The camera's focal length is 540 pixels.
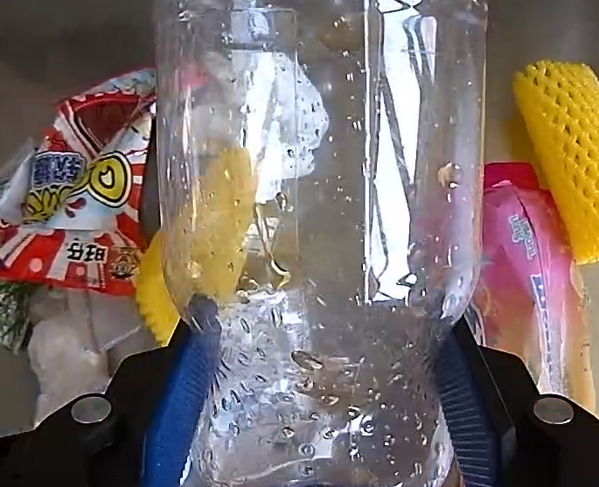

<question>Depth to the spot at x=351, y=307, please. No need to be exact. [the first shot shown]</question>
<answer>4 inches</answer>
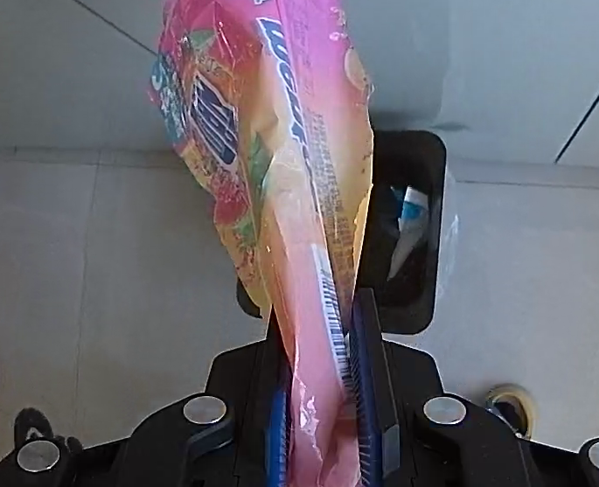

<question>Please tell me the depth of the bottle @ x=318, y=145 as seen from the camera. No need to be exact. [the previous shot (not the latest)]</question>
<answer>4 inches</answer>
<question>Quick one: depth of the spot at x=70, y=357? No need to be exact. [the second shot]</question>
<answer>40 inches</answer>
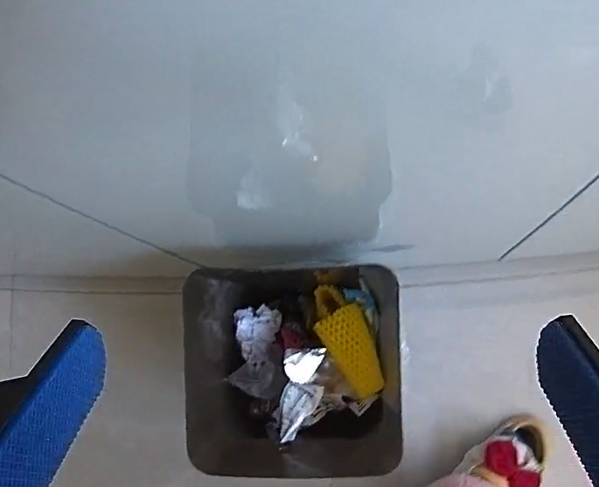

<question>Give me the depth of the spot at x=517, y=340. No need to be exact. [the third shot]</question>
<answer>29 inches</answer>
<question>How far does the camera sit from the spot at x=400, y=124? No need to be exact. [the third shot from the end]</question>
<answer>4 inches</answer>
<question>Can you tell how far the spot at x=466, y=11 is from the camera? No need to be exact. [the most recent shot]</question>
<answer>6 inches</answer>
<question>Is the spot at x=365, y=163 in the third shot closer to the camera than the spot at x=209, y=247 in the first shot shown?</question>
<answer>Nope</answer>
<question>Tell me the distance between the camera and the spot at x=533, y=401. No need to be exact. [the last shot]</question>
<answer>29 inches</answer>
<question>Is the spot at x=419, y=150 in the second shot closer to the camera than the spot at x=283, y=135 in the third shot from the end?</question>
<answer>Nope</answer>
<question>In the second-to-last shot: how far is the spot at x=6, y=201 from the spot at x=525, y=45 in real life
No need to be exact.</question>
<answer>45 inches</answer>
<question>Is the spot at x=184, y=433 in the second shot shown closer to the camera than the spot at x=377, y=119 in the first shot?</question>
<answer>Yep</answer>
